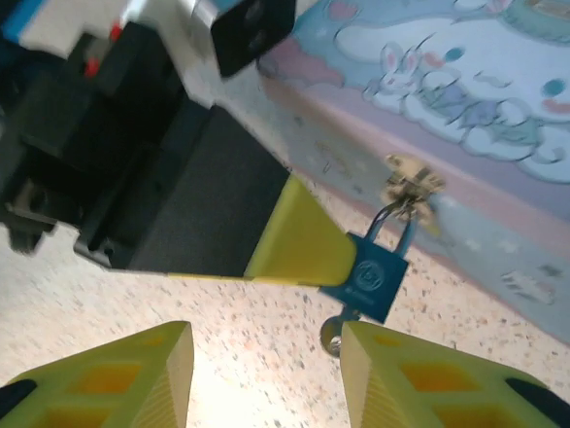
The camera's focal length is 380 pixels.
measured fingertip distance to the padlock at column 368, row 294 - 4.9 cm
